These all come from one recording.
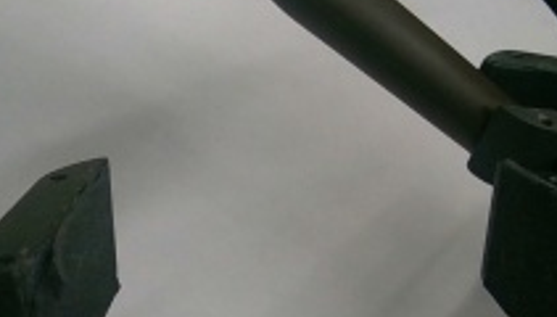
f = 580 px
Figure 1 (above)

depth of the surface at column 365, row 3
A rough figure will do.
14 cm.

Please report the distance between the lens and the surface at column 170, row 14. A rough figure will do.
25 cm.

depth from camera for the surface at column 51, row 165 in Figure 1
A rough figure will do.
18 cm.

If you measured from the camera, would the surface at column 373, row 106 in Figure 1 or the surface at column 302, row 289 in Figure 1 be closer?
The surface at column 302, row 289 in Figure 1.

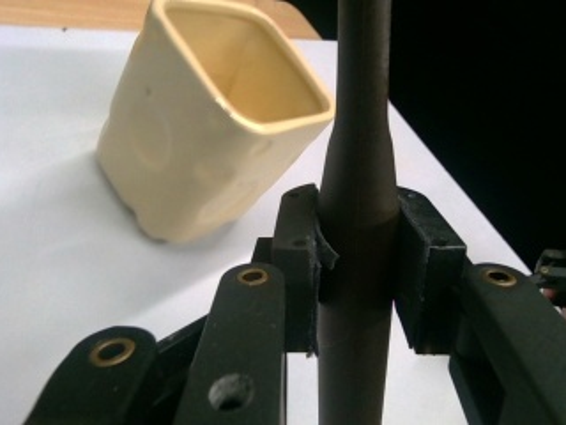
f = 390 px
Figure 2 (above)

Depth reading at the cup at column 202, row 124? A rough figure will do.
16 cm.

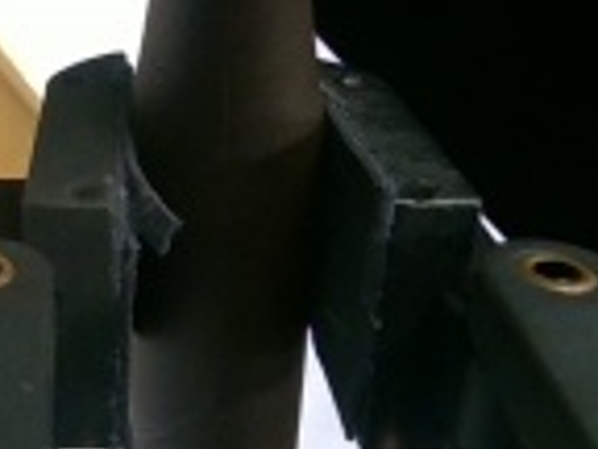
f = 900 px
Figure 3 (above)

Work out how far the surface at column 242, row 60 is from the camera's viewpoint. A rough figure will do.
8 cm.

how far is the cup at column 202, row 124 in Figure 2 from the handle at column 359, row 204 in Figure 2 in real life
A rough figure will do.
10 cm.

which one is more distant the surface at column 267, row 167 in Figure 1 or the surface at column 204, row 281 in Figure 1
The surface at column 267, row 167 in Figure 1.

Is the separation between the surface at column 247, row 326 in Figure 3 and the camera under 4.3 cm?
No.

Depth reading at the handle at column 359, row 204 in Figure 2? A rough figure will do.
9 cm.

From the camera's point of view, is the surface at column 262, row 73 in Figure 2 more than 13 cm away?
Yes.

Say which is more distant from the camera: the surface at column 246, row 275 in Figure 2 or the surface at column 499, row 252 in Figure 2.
The surface at column 499, row 252 in Figure 2.

